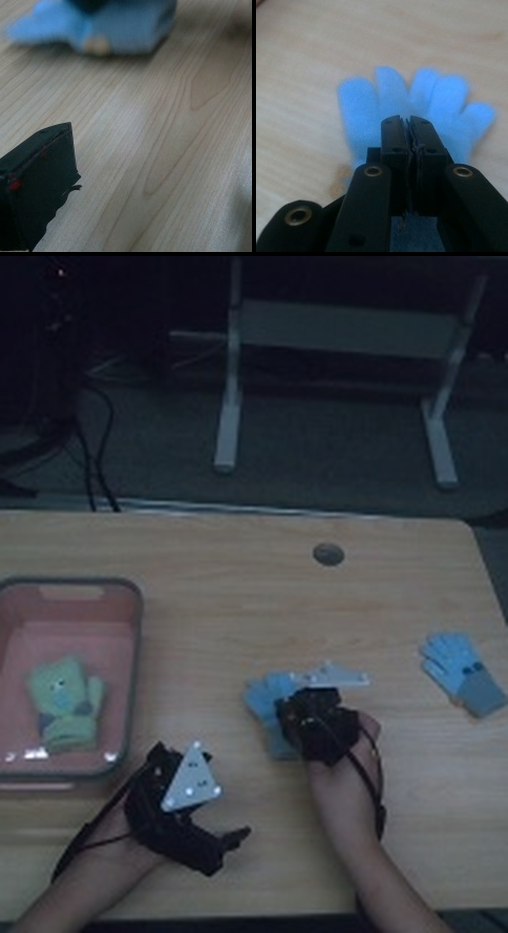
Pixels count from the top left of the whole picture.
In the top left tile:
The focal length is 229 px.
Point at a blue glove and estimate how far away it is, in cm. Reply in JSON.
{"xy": [110, 26], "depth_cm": 15.7}
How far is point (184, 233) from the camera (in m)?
0.10
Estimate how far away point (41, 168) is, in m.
0.07
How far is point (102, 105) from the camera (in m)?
0.15
